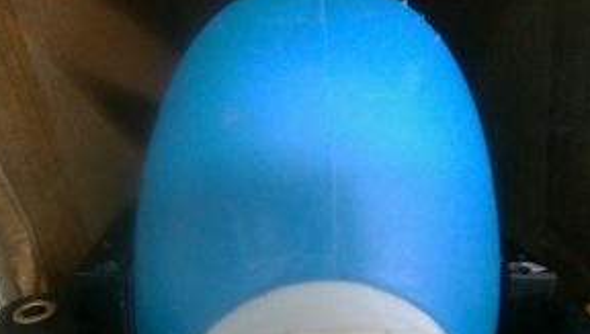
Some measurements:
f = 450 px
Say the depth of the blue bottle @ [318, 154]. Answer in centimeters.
7.0
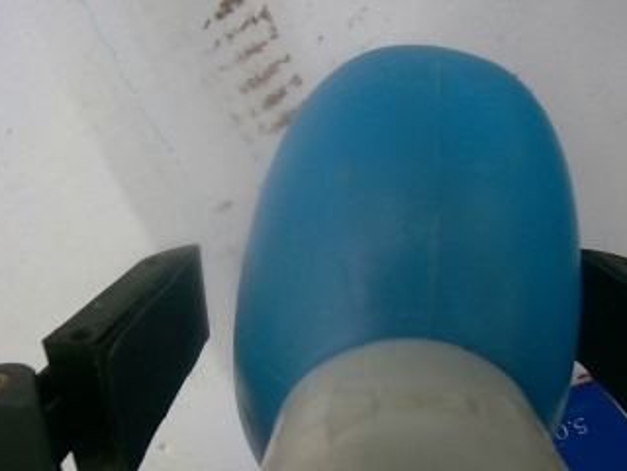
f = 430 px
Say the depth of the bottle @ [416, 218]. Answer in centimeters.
6.7
